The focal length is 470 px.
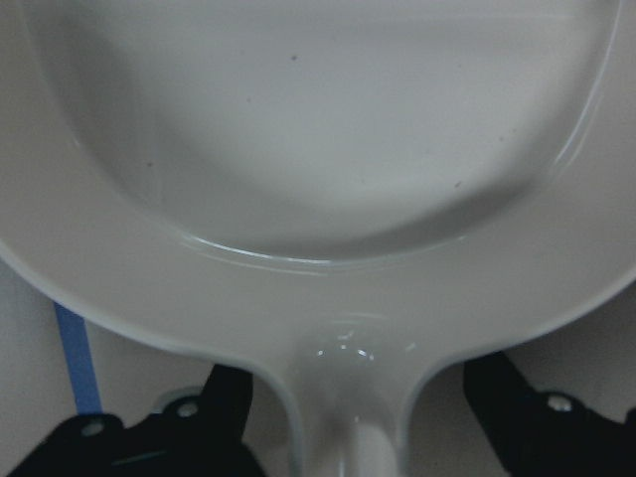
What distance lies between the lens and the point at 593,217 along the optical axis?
15.6 cm

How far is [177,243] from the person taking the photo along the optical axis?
0.549 feet

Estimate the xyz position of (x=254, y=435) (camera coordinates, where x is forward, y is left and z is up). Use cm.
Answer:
(18.9, 2.9, -8.1)

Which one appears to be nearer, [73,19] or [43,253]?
[43,253]

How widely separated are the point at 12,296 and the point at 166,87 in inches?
3.80

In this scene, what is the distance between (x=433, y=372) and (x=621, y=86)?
0.414ft

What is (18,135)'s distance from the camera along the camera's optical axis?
0.463 feet

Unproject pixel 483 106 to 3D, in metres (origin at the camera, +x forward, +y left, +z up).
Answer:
(0.173, -0.059, 0.048)

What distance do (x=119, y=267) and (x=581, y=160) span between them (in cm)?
16.4

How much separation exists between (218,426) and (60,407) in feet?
0.387

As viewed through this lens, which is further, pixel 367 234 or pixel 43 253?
pixel 367 234

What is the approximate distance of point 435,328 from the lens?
144mm

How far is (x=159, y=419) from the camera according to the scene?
0.098 meters

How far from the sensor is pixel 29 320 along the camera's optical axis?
0.174 m

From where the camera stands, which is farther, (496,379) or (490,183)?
(490,183)

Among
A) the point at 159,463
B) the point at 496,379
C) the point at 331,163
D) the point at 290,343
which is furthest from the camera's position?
the point at 331,163

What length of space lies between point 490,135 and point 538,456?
116 millimetres

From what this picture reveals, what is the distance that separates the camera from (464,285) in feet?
0.515

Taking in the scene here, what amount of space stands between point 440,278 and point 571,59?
3.78 inches

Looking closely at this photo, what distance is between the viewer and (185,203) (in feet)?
0.555

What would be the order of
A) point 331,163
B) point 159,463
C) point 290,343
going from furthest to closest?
point 331,163 > point 290,343 > point 159,463

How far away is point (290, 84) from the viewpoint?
166 millimetres

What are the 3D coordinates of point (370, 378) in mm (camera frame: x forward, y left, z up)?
(137, -13, -42)
